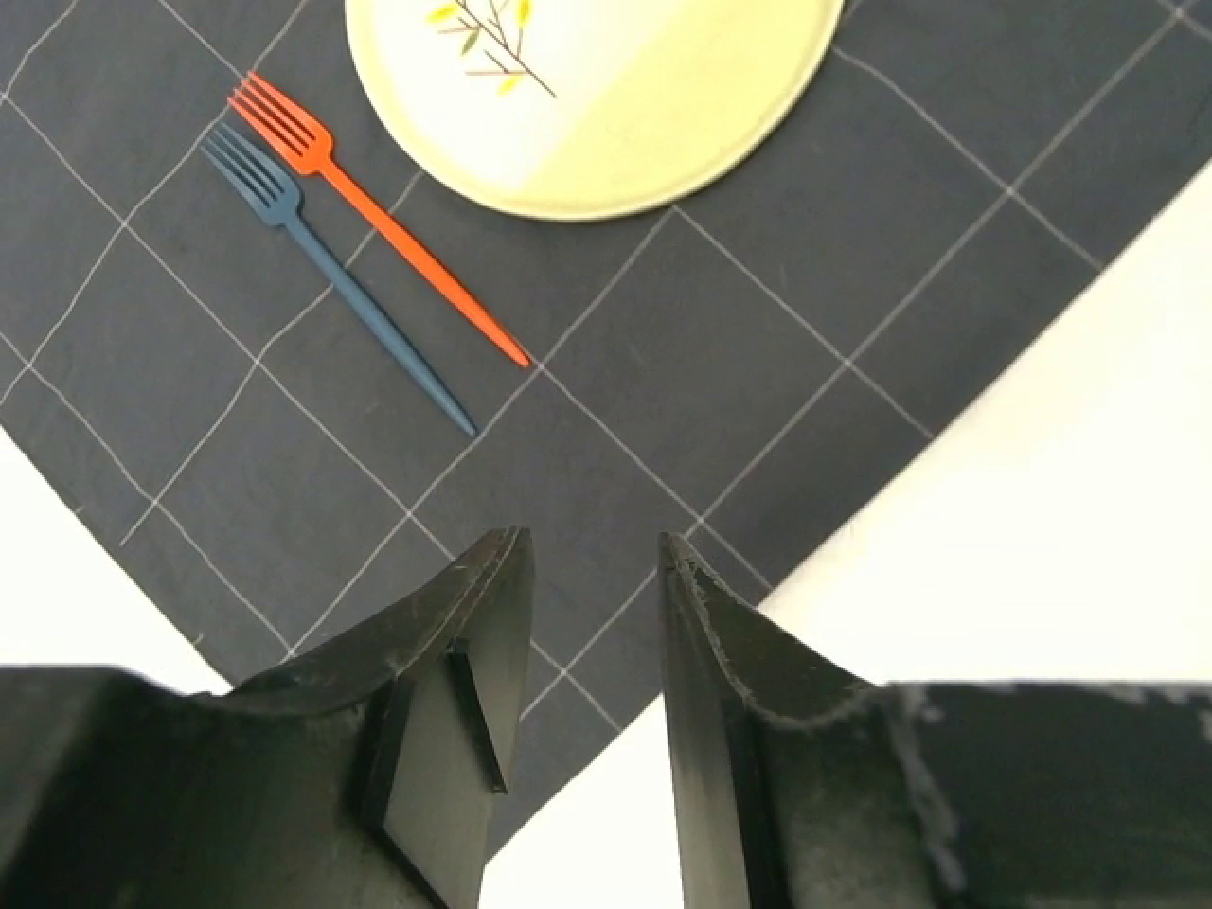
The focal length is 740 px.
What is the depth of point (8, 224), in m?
0.359
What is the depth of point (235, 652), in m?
0.344
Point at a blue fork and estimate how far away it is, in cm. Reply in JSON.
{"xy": [262, 184], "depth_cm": 33.6}
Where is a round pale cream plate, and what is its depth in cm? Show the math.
Position in the image: (550, 108)
Endpoints: (377, 109), (786, 109)
Apparent span = 786 - 377 = 409 px
Physical span ≈ 17.2 cm
Depth = focal length × physical span / apparent span = 740 × 17.2 / 409 = 31.1 cm
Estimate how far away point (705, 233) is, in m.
0.303
